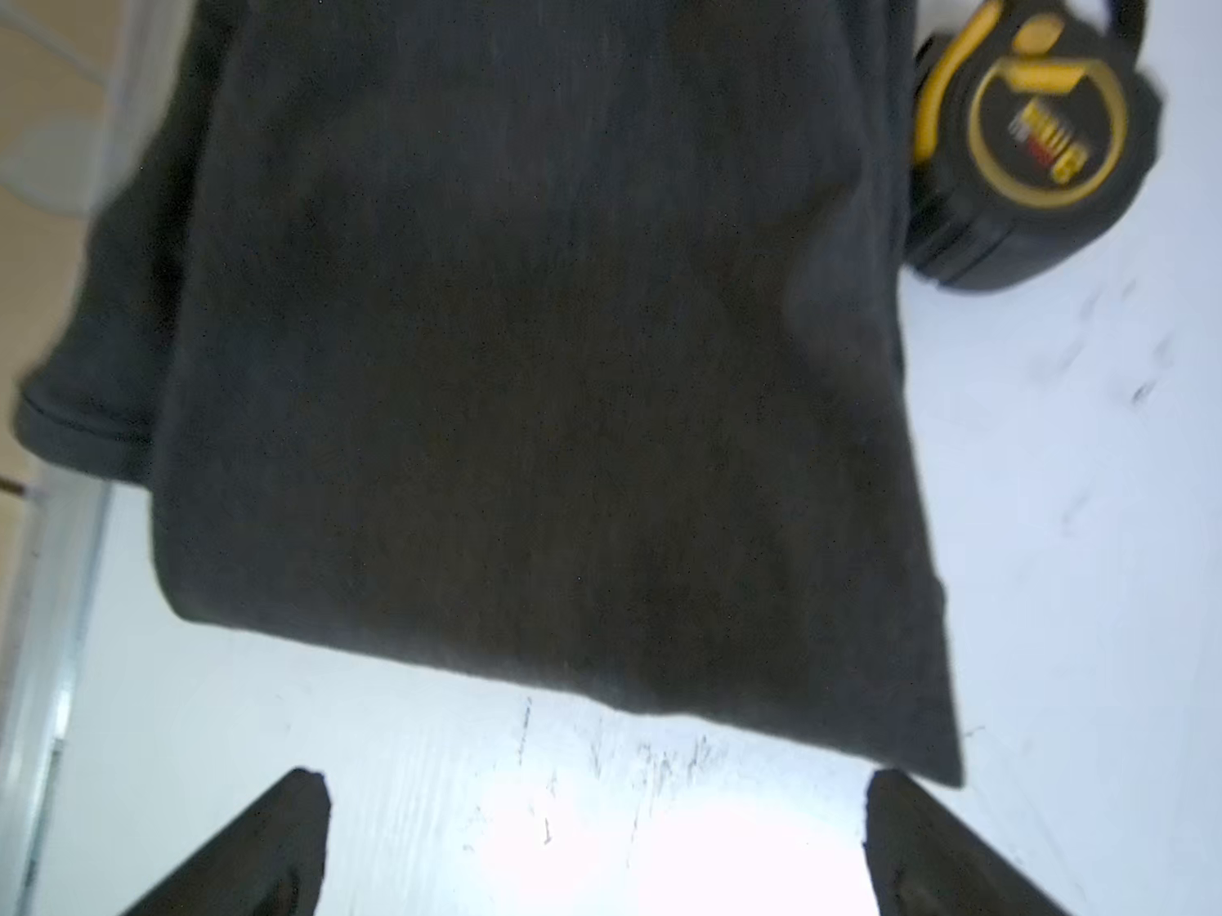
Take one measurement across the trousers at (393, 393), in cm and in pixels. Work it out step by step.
Real size ≈ 20.4 cm
Edges: (20, 393), (904, 393)
Size in pixels = 904 − 20 = 884 px
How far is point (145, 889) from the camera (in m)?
0.179
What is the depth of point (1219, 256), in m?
0.168
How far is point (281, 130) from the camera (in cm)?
13.4
